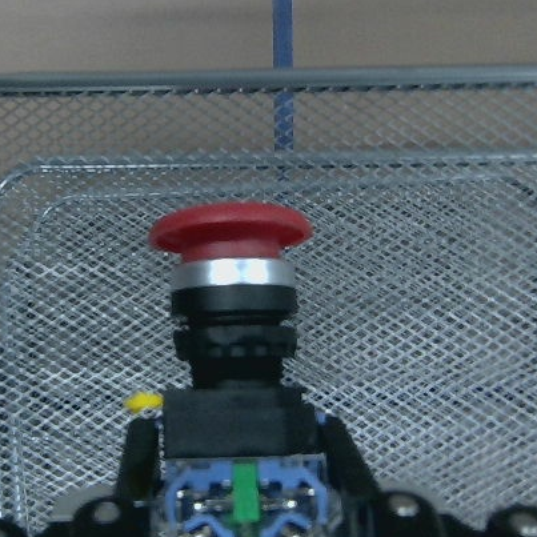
true width of the red cap (inches)	0.6
